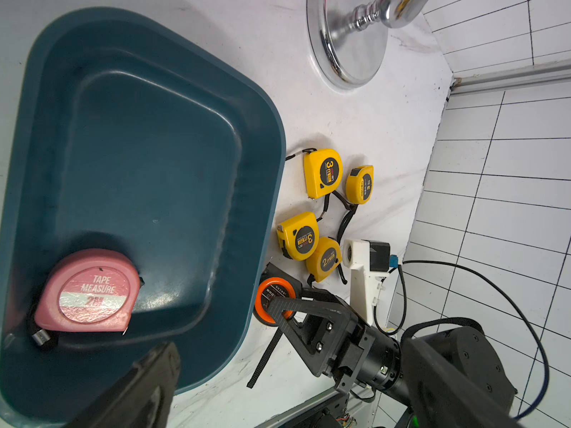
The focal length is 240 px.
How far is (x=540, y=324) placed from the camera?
0.485 m

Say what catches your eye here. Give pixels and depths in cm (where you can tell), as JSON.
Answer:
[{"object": "orange tape measure", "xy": [259, 299]}, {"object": "storage box", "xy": [151, 148], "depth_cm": 20.3}]

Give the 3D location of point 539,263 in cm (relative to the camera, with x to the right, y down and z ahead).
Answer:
(51.8, 9.3, 50.0)

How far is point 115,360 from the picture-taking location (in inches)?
7.82

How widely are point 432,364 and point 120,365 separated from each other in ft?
0.763

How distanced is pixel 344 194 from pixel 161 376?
1.188 ft

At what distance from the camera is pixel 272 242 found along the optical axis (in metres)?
0.320

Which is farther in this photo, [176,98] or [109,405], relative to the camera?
[176,98]

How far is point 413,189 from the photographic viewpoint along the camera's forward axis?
582 millimetres

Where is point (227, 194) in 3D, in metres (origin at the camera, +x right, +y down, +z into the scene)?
(-0.062, -0.020, 0.257)

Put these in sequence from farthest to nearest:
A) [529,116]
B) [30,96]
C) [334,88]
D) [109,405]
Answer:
[529,116]
[334,88]
[30,96]
[109,405]

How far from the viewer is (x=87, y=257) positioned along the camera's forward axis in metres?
0.176

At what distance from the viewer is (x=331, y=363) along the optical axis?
234mm

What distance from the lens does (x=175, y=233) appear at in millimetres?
231

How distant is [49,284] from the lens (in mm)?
163

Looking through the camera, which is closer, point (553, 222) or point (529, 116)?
point (553, 222)

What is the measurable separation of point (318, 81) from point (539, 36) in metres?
0.483

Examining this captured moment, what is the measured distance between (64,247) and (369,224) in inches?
17.70
